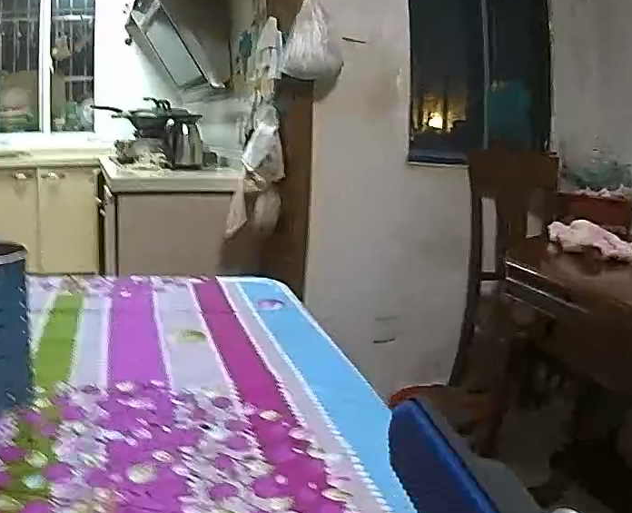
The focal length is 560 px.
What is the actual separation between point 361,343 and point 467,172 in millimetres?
716

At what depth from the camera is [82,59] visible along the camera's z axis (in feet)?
11.067

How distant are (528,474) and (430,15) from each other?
60.67 inches

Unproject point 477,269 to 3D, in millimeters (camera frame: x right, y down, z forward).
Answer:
(602, 45, 2004)

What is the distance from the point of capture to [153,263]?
6.123 ft

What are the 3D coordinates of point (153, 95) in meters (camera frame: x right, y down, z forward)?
(-1.037, -1.072, 3.467)

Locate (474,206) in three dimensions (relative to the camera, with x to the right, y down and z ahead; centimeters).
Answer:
(58.9, -17.7, 198.5)

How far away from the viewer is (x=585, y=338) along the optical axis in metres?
0.993

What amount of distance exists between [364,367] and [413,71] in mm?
1037

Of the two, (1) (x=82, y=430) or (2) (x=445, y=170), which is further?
(2) (x=445, y=170)

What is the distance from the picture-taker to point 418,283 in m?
1.974

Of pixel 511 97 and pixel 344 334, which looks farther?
pixel 511 97

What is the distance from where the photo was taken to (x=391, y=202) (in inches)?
73.05

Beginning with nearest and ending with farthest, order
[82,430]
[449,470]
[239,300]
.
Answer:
[449,470]
[82,430]
[239,300]

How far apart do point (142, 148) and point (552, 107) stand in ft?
5.959

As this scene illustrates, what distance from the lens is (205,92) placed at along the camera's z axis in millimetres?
2730

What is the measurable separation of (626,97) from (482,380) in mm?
1275

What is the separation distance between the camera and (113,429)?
426 millimetres

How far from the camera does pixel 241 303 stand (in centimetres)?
77.7

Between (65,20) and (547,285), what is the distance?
3.479 m

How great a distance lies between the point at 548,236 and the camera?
1.406m

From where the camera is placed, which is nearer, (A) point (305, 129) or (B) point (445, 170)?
(A) point (305, 129)

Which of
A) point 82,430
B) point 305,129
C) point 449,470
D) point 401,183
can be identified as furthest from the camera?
point 401,183
